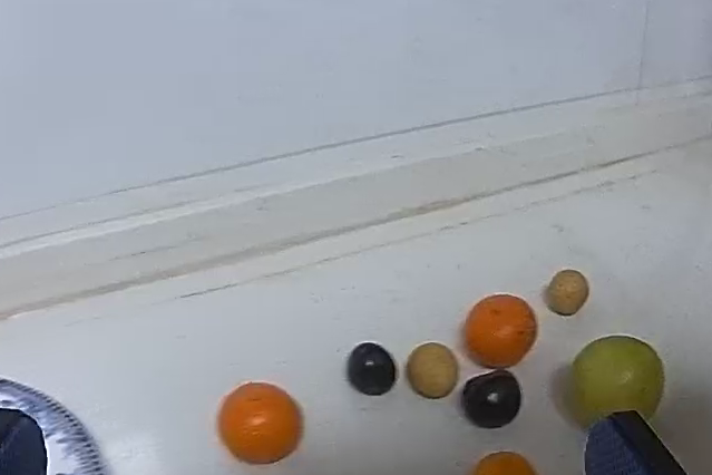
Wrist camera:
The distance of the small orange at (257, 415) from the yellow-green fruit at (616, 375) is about 7 in.
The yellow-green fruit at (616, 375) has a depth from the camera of 12 in.
